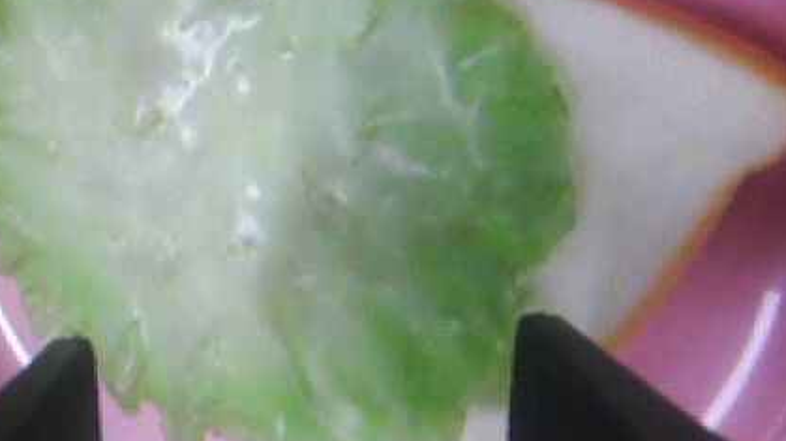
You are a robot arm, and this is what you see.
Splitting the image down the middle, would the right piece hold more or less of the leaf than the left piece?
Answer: less
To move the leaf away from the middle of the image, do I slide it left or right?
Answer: left
